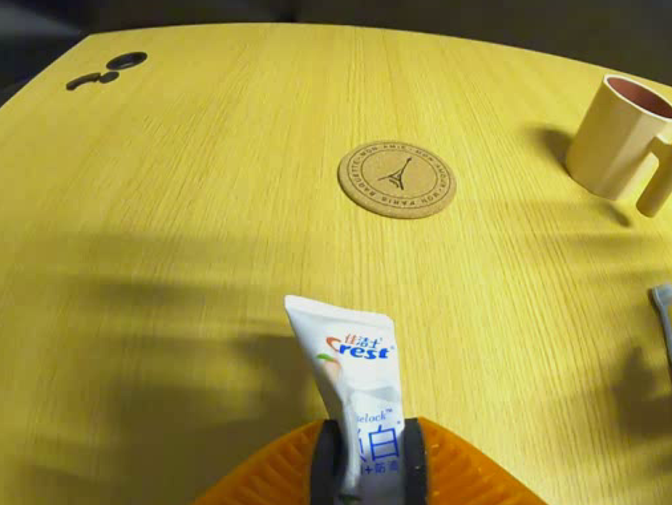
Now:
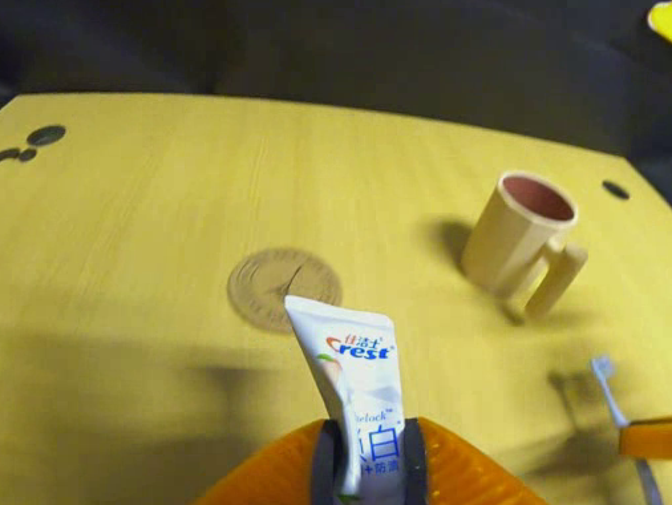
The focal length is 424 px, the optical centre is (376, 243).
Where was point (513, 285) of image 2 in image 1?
[621, 182]
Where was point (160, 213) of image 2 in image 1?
[258, 117]
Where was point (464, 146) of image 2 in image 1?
[551, 70]
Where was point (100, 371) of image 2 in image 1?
[198, 262]
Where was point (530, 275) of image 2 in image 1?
[639, 172]
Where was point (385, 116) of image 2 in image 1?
[470, 43]
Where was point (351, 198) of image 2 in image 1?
[451, 107]
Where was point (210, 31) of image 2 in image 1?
out of view
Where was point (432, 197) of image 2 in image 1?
[528, 108]
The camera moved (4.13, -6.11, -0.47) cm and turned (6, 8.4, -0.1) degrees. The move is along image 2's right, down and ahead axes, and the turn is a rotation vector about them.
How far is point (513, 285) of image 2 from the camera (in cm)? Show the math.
Match in image 1: (621, 182)
Lens distortion: too large to triangulate
Depth by eye ≈ 36.9 cm
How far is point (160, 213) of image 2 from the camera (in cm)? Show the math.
Match in image 1: (258, 117)
Lens distortion: too large to triangulate
Depth by eye ≈ 36.2 cm
